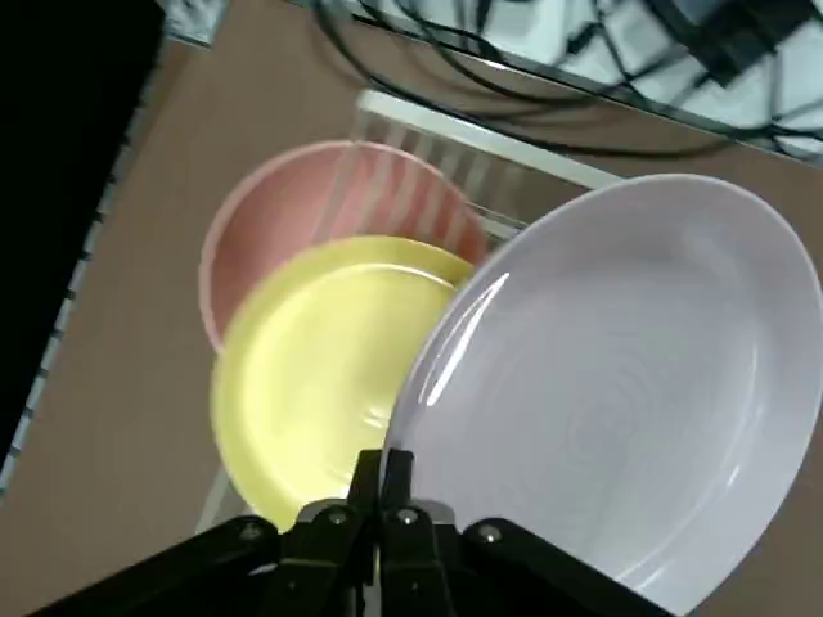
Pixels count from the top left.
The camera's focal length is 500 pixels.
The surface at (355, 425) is 163mm above the work surface.
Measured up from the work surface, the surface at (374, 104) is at 176mm.
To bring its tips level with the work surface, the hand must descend 311mm.
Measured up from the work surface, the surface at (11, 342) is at 30mm.
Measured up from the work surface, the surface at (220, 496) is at 0mm.
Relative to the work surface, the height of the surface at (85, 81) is 51mm.
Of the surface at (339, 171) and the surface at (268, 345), the surface at (268, 345) is higher.
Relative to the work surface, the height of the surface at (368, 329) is 163mm.
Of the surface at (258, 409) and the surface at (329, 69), the surface at (329, 69) is lower.
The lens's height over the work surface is 469mm.
